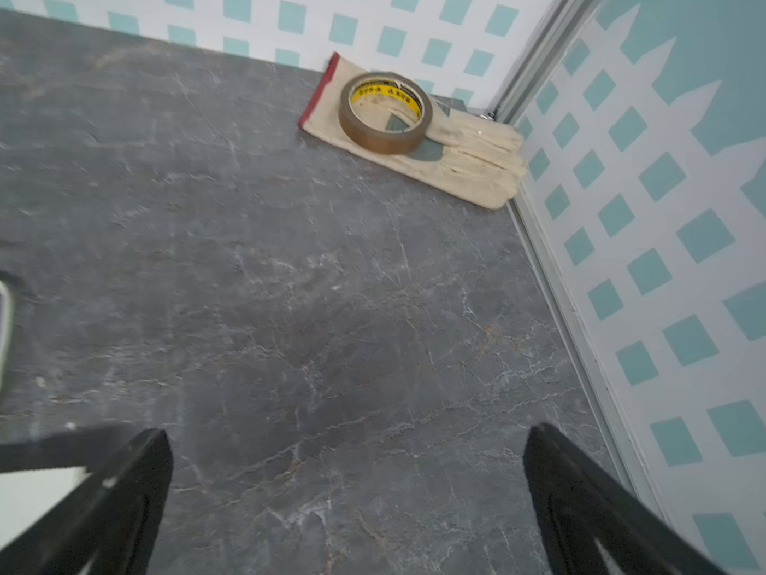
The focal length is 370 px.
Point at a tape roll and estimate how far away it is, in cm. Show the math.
Position in the image: (376, 84)
Edges: (340, 96), (427, 129)
Size in pixels = √((427 - 340)² + (129 - 96)²) = 93 px
Actual size ≈ 9.5 cm
Distance from the camera = focal length × actual size / size in pixels = 370 × 9.5 / 93 = 37.8 cm
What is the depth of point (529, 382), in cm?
28.7
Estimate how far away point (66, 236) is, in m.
0.255
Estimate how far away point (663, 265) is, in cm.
31.1
